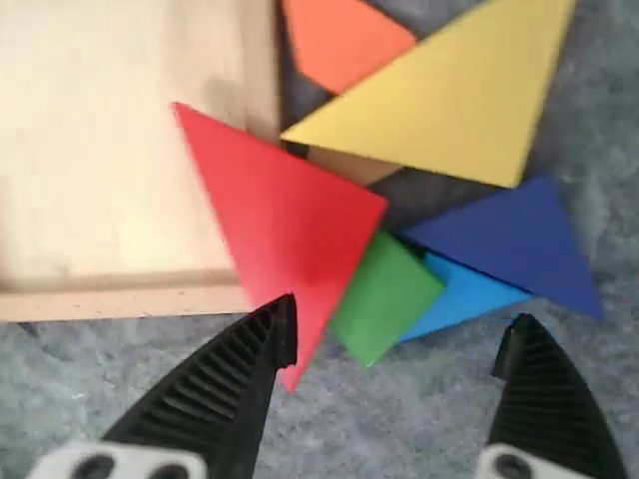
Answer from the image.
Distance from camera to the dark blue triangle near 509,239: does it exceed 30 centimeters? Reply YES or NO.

NO

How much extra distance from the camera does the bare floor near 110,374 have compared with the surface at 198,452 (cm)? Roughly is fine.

Approximately 10 centimeters.

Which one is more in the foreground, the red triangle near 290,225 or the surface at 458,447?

Should be the red triangle near 290,225.

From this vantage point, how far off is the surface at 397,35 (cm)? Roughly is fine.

Maybe 14 centimeters.

